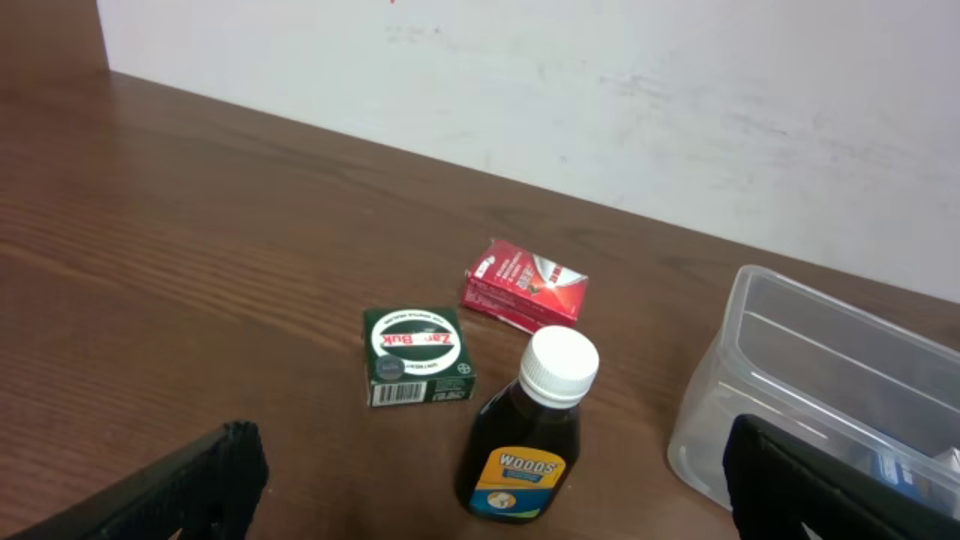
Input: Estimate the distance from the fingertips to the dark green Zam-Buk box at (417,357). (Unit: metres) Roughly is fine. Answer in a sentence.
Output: The dark green Zam-Buk box at (417,357) sits 0.20 metres from the gripper's fingertips.
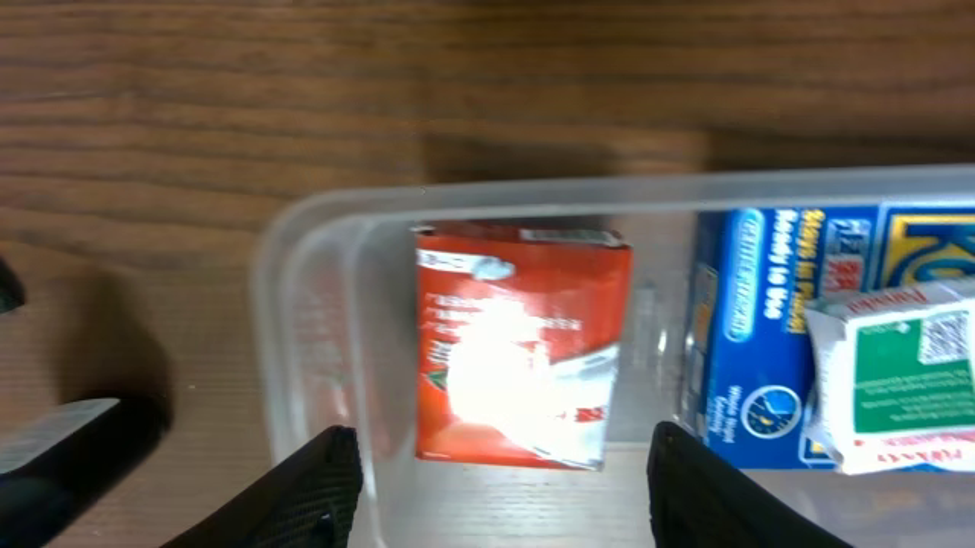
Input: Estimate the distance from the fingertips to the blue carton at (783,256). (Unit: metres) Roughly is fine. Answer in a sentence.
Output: The blue carton at (783,256) sits 0.12 metres from the gripper's fingertips.
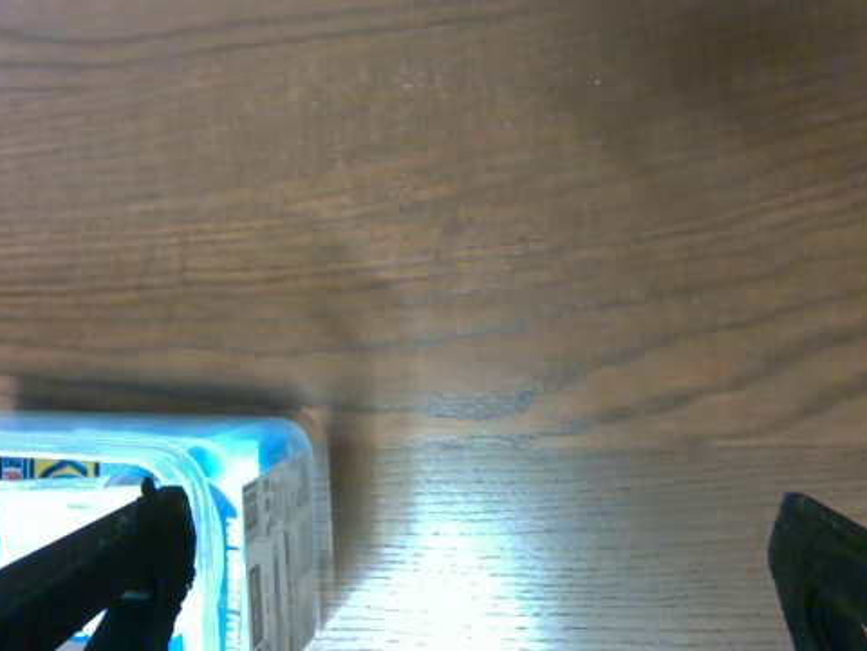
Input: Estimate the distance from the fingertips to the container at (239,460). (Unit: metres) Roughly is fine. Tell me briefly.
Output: The container at (239,460) sits 0.16 metres from the gripper's fingertips.
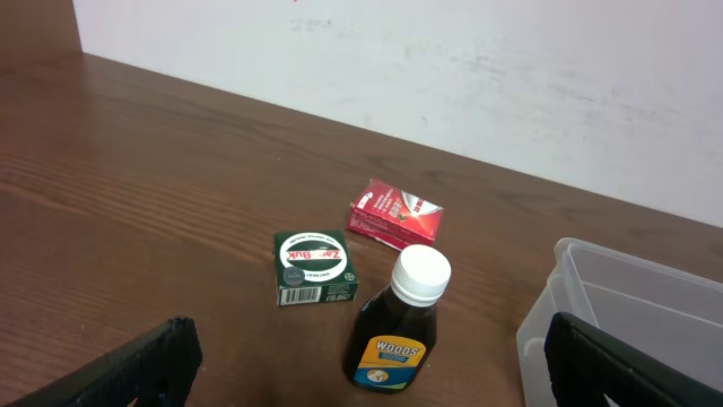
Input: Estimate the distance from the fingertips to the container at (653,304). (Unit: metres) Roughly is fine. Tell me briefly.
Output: The container at (653,304) sits 0.32 metres from the gripper's fingertips.
